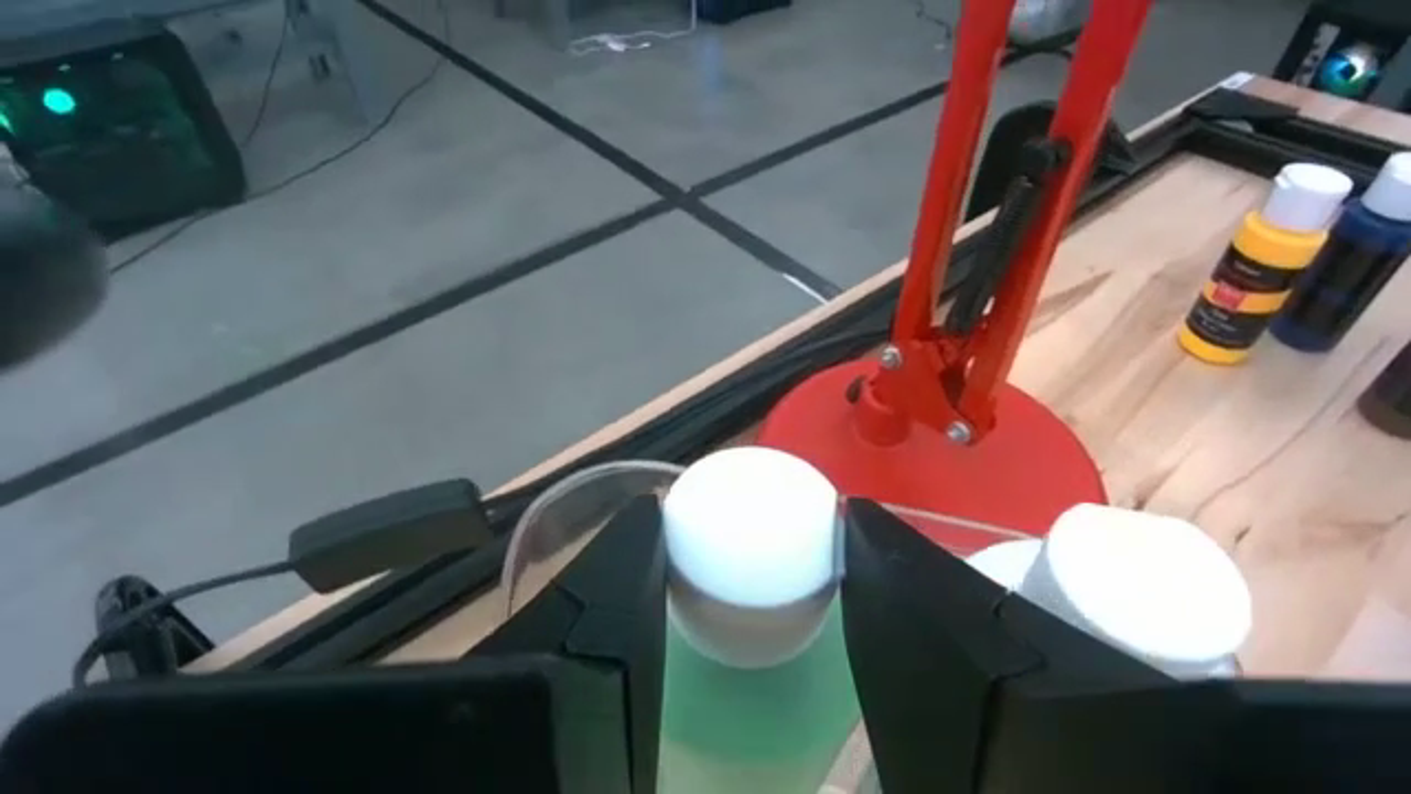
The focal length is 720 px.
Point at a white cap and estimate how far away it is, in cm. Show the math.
Location: (1310, 186)
Edge pixels: (1290, 229), (1322, 166)
Span in the image = √((1322 − 1290)² + (229 − 166)²) = 71 px
Physical span ≈ 3.0 cm
Distance = focal length × physical span ÷ span in the image = 720 × 3.0 ÷ 71 = 30.4 cm
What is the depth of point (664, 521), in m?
0.101
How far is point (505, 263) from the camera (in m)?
1.974
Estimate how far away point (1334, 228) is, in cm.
35.4
